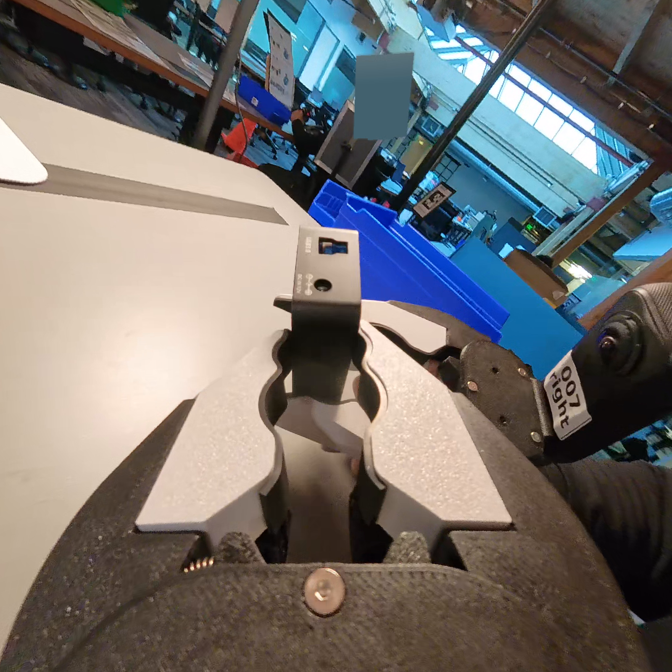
Q1. What's the range from the camera to the surface at (57, 69)? No need to be exact.
A1. ~9 feet

Q2. If you measured from the camera, would the surface at (351, 256) or the surface at (572, 313) be closer?
A2. The surface at (351, 256)

Q3. Give me the direct distance from the surface at (57, 69) to the surface at (572, 313). No need to be exact.
A3. ~19 feet

Q4. How far from the camera would you say the surface at (11, 107) is? No need to be exact.
A4. ~1 foot

Q5. Report the depth difference of the surface at (561, 38) with respect to the surface at (191, 103). No need to be exact.
A5. ~9 feet

